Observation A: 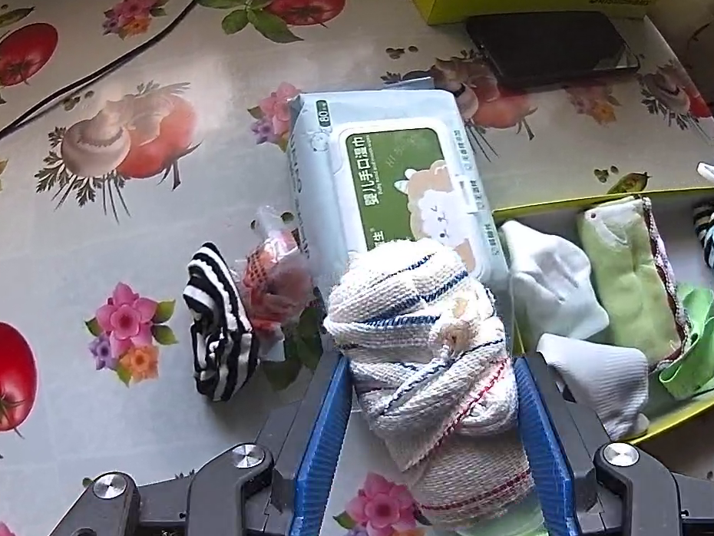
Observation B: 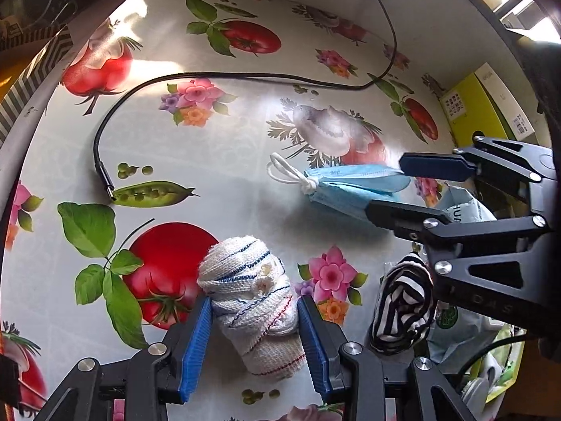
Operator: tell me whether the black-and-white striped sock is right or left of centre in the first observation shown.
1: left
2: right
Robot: 1: left
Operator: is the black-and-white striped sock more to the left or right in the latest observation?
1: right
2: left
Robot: 1: right
